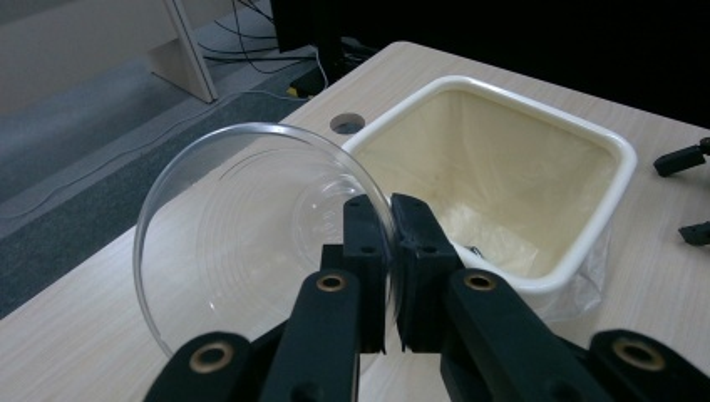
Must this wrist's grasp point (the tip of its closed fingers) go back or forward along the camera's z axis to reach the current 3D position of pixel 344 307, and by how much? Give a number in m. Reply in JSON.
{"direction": "back", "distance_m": 0.048}

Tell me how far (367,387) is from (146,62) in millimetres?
2275

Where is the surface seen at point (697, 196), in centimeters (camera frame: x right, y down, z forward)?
(37.4, -0.5, 39.4)

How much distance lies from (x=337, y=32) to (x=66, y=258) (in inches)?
51.54

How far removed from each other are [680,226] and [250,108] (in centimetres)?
160.5

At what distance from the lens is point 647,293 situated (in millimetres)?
327

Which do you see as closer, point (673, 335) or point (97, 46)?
point (673, 335)

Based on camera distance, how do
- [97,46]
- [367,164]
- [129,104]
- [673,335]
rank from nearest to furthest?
[367,164] → [673,335] → [97,46] → [129,104]

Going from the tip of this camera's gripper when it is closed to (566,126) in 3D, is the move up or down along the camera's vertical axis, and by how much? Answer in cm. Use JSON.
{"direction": "up", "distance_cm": 6.3}

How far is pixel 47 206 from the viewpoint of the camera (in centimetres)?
133.9

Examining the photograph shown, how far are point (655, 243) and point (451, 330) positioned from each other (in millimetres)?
400

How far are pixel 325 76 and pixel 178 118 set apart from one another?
702 millimetres

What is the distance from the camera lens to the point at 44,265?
1176 millimetres

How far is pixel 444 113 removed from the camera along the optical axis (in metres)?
0.322

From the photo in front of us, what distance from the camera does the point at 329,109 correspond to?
0.537m

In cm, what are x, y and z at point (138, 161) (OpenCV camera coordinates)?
(-88.8, -16.3, 147.9)

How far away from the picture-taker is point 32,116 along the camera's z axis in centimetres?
173.6

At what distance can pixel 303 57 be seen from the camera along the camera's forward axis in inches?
76.59

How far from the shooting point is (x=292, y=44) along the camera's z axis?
166.3 centimetres

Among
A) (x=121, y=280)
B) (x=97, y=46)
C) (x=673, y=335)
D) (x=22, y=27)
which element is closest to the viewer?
(x=673, y=335)

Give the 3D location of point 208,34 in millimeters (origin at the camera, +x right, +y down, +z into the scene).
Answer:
(-892, -1017, 2197)

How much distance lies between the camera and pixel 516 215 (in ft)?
1.135

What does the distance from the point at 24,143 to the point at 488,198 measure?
6.700 feet

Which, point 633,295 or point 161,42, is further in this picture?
point 161,42

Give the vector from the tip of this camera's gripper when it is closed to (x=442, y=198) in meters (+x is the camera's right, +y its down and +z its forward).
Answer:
(0.084, -0.011, 0.276)

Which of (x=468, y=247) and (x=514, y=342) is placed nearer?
(x=514, y=342)

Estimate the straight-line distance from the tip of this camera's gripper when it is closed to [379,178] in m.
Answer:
0.189
